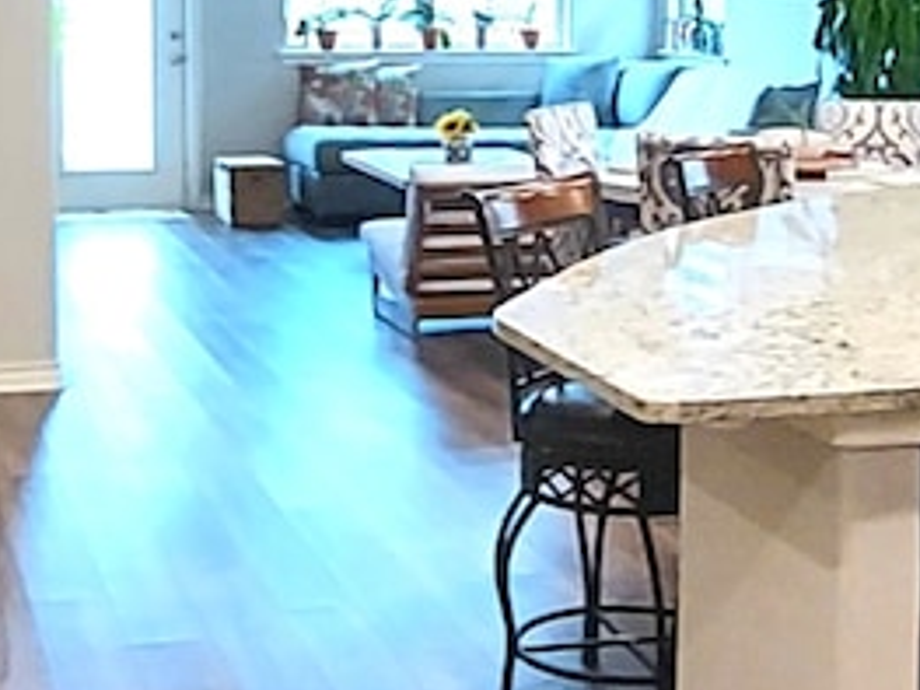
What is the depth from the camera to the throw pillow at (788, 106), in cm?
1065.6
